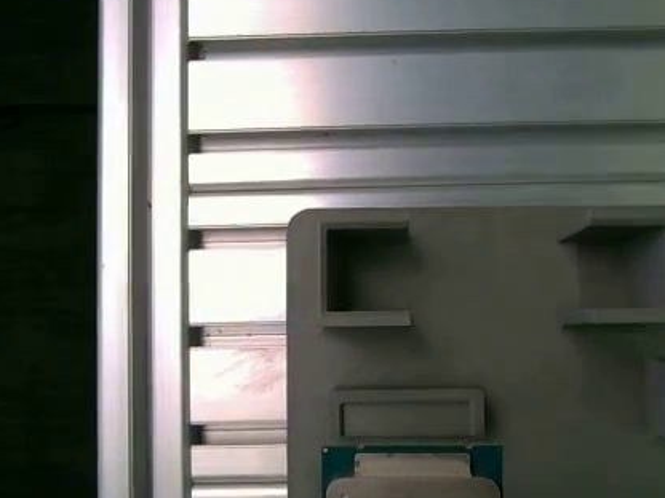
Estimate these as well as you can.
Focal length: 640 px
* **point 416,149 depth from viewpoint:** 0.265 m.
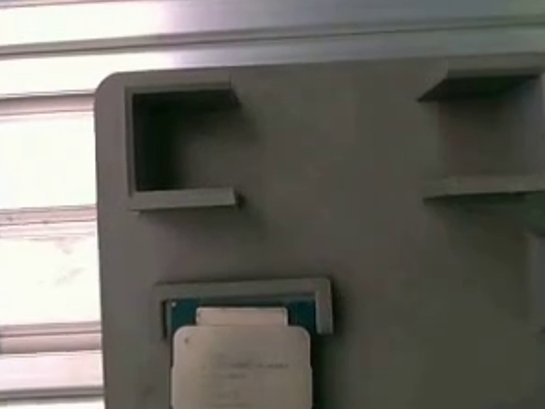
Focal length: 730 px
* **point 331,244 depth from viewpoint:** 0.244 m.
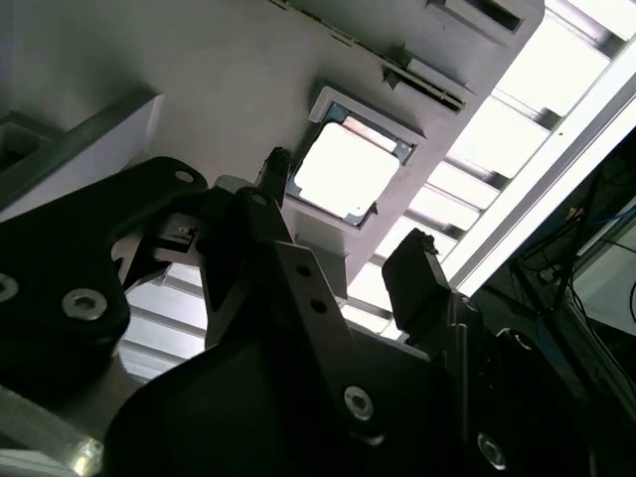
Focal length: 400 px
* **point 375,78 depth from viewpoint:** 0.187 m.
